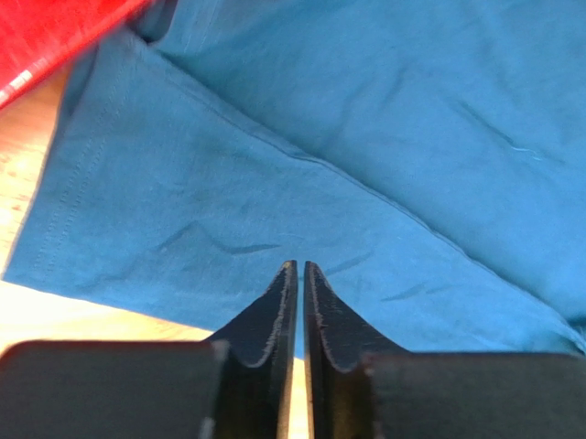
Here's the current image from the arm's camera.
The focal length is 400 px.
[request] Any idea how far pixel (534,42) is from pixel (332,181) (millimeters)?
[reply] 154
[request] Not the pixel distance, the real one: how far is pixel (426,343) from pixel (437,341) (millimeters)?
[reply] 11
[request] Depth of pixel (426,343) from the viewer (millimeters)?
[reply] 308
[request] Determine whether pixel (437,341) is positioned farther from the camera than pixel (534,42). (Y/N)
[reply] Y.
[request] i need the depth for pixel (332,181)
I need it in millimeters.
[reply] 253
